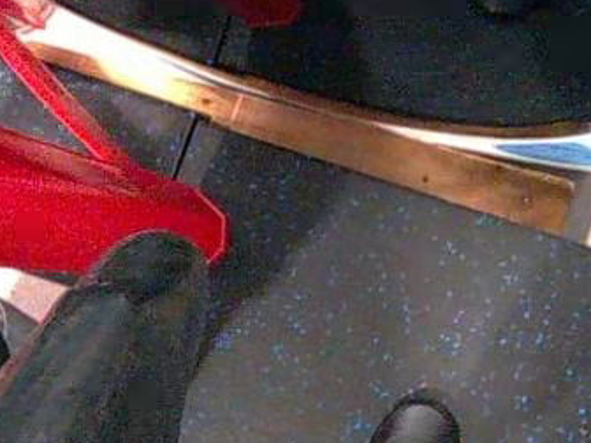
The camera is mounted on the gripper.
I'd like to know which is nearer the camera: the surface at <445, 312> or the surface at <50, 387>.
=> The surface at <50, 387>.
What is the distance between the camera and the surface at <64, 361>? (in centimetres)
=> 6.5cm.
Estimate the distance from the camera to the surface at <243, 9>. (in centimetres)
=> 54.4cm.
Could you tell me how far apart the surface at <521, 241> and the surface at <178, 83> really are? (in centimetres)
=> 39.0cm.
Depth reading at the surface at <292, 377>? (in centimetres)
=> 64.2cm.
what depth is the surface at <521, 241> at
(in centimetres)
=> 61.7cm.
